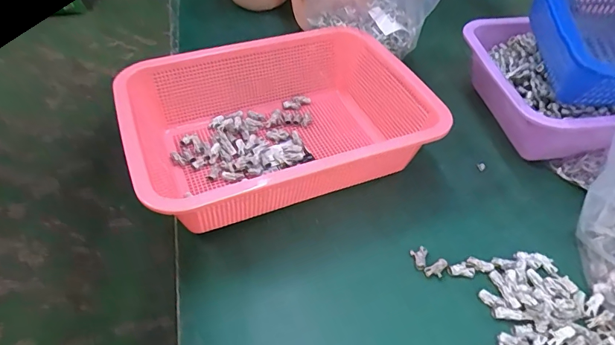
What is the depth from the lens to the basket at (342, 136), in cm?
44.5
